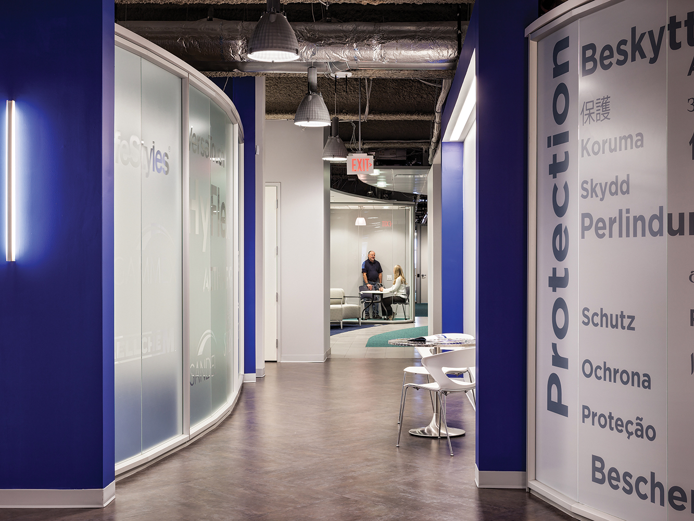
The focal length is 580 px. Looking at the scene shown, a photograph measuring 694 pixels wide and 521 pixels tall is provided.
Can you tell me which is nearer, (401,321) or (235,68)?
(235,68)

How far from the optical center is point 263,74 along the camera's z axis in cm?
681

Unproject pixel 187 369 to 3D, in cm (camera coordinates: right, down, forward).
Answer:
(-132, 91, 482)

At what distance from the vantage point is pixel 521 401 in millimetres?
3932

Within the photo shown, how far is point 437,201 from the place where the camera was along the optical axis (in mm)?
10231

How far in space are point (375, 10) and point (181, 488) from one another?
583cm

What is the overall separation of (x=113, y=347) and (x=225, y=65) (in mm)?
3597

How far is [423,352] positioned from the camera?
23.0 feet

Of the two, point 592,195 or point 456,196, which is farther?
point 456,196

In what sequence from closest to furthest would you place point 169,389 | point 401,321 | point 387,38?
point 169,389 < point 387,38 < point 401,321

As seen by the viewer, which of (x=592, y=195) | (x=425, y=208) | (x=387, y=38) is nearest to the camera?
(x=592, y=195)

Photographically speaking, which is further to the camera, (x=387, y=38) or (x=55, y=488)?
(x=387, y=38)

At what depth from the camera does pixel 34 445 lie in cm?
352

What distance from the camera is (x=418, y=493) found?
3760 millimetres

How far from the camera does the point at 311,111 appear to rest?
644 centimetres

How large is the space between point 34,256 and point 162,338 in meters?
1.22

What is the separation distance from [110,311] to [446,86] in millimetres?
5095

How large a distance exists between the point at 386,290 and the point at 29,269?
1215 centimetres

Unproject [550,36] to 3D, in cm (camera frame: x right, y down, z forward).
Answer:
(130, -143, 375)

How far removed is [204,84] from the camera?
513 centimetres

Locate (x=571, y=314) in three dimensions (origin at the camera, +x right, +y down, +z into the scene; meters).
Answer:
(1.36, 0.33, 3.57)

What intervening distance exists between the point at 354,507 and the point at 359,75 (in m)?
5.09

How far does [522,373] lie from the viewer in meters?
3.95
